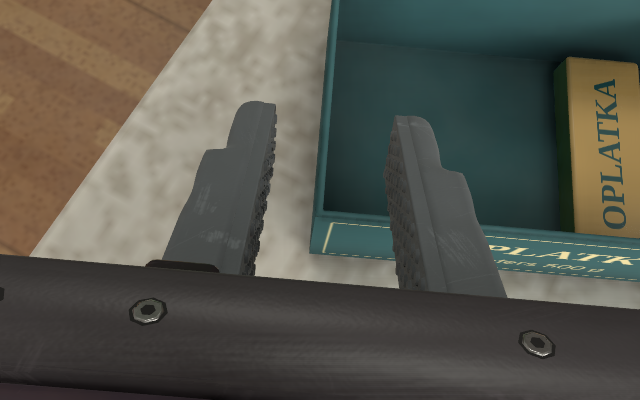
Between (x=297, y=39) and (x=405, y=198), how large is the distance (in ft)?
0.82

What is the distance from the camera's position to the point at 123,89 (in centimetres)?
117.8

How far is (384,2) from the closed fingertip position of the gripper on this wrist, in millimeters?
179

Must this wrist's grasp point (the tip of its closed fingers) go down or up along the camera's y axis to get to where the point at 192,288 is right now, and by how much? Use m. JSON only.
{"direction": "down", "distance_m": 0.030}

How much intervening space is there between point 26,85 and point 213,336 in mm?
1281

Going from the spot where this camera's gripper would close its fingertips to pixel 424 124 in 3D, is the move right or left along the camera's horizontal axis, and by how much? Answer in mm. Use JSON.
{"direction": "right", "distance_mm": 25}

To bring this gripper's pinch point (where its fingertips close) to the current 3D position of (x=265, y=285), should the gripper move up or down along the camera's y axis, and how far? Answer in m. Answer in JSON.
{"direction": "down", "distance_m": 0.030}

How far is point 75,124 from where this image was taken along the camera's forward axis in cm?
115.1

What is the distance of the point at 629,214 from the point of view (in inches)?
12.12

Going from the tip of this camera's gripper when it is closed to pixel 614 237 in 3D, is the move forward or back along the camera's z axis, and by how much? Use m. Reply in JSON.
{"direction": "forward", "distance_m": 0.077}

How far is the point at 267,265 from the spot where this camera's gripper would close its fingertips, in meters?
0.16

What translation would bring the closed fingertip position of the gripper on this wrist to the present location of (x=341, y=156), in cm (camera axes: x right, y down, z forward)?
(0.9, -0.8, 16.8)

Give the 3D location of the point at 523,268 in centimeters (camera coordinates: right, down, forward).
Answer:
(11.3, 3.8, 30.9)

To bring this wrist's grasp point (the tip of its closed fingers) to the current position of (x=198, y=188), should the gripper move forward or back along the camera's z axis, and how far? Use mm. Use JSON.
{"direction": "back", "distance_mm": 45}

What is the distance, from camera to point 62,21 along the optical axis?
1.22 m

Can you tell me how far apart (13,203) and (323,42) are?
0.97 m

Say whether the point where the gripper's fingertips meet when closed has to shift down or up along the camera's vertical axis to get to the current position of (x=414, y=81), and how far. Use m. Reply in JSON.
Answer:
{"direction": "up", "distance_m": 0.056}

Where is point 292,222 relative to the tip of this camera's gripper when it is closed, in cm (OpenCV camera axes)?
(-1.9, 3.1, 15.8)

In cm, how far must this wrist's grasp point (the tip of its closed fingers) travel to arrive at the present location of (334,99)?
18.4

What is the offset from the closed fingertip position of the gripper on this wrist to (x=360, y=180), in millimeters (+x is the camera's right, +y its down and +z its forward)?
(20, 6, 165)
